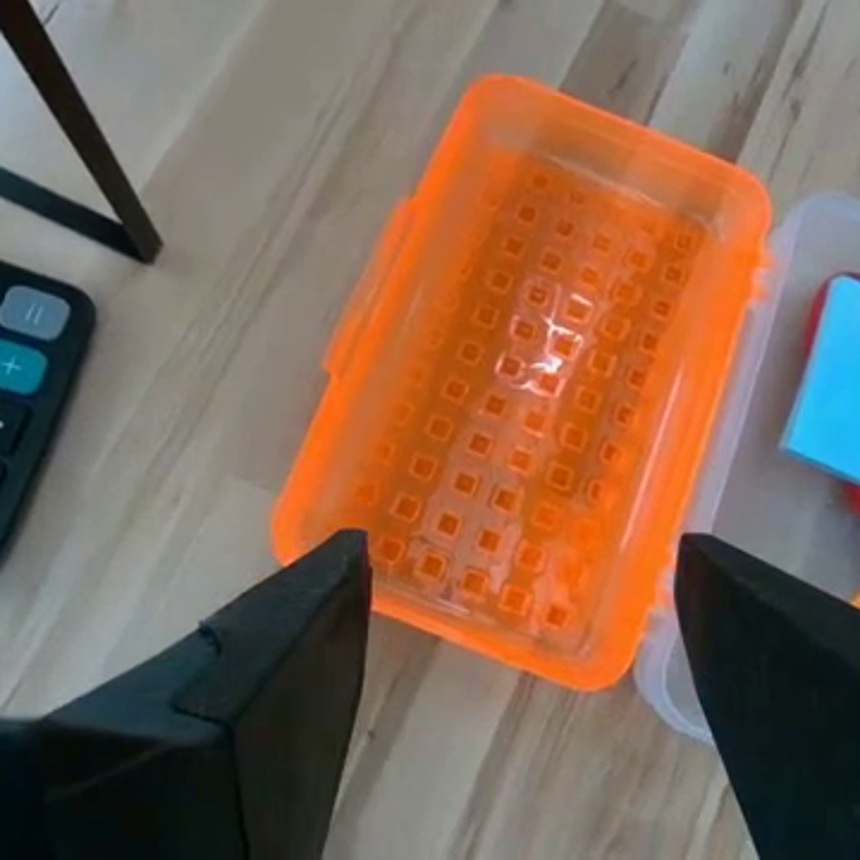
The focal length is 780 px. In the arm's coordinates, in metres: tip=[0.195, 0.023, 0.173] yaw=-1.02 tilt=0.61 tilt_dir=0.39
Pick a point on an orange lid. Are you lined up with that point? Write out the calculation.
Orange lid: at (541, 371)
Where the gripper would land, going straight down: (444, 613)
Offset right in the image ≈ 0.040 m
Offset up in the image ≈ 0.098 m
Image right, in the arm's axes = (cos(yaw), sin(yaw)) = (cos(-1.02), sin(-1.02)) = (0.523, -0.852)
Image up, in the arm's axes = (-sin(yaw), cos(yaw)) = (0.852, 0.523)
Move = offset right × image right + offset up × image up = 0.040 × (0.523, -0.852) + 0.098 × (0.852, 0.523) = (0.104, 0.017) m
Goal = tip + move = (0.195, 0.023) + (0.104, 0.017) = (0.299, 0.040) m
Length of the move = √(0.104² + 0.017²) = 0.105 m
Lined up (within 0.02 m)? 0.105 ≥ 0.02, so no
